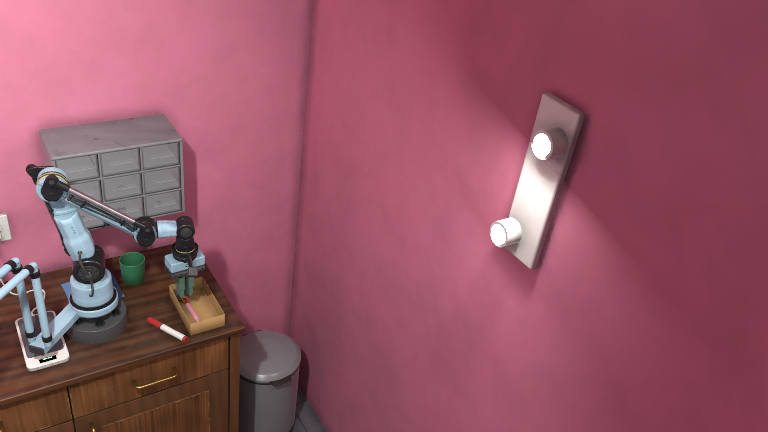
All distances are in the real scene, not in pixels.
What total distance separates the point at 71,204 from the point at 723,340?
4.656 feet

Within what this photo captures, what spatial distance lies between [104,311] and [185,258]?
0.821ft

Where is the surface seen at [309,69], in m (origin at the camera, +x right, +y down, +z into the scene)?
(-0.233, -0.458, 2.145)

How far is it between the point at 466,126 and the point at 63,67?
104.5cm

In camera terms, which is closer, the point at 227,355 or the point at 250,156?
the point at 227,355

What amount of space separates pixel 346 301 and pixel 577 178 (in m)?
1.135

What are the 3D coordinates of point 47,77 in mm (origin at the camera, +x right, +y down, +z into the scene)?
(-859, -353, 1750)

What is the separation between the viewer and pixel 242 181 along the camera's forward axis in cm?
225.1

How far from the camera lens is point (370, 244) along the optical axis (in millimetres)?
2040

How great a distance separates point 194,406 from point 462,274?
0.935 meters

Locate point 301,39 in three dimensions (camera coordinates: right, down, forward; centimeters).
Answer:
(-25.1, -53.6, 208.5)

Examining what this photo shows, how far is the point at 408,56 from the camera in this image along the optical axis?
168.1cm

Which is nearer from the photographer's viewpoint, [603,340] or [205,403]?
[603,340]

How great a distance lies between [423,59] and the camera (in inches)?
64.25

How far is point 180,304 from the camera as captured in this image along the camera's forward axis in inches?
78.33

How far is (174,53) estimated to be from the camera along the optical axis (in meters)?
1.895

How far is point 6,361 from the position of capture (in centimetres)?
173.8

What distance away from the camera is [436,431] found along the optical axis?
1.936 meters

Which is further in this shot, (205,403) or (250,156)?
(250,156)

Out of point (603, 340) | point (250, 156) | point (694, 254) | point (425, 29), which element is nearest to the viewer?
point (694, 254)

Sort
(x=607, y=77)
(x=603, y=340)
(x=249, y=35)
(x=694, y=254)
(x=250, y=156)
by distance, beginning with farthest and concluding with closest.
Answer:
(x=250, y=156)
(x=249, y=35)
(x=603, y=340)
(x=607, y=77)
(x=694, y=254)

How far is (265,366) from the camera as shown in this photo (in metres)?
2.367

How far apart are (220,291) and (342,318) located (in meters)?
0.448
